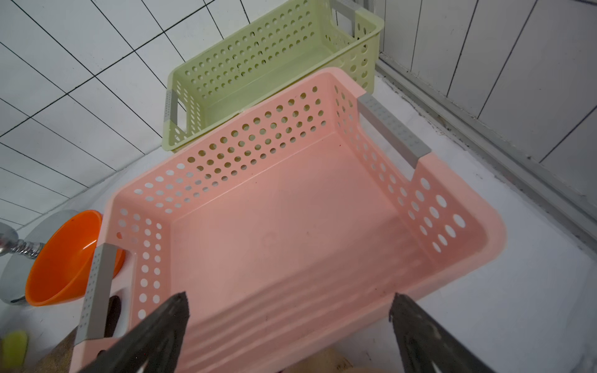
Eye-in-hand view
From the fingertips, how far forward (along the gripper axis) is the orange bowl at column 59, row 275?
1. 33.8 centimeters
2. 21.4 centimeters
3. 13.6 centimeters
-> 3
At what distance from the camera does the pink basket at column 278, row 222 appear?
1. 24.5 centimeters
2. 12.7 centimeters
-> 1
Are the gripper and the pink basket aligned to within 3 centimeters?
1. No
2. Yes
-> 1
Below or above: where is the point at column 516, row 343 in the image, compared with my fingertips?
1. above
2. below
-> 2
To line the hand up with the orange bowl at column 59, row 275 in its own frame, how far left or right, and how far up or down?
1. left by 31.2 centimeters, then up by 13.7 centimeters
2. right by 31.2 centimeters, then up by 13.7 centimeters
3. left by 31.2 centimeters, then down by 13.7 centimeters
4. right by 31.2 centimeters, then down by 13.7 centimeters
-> 3
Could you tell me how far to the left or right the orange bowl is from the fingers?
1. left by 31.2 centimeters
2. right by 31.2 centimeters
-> 1
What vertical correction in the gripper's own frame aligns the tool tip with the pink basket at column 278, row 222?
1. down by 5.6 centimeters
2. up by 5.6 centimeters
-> 1
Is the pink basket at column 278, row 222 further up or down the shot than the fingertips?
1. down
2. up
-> 2
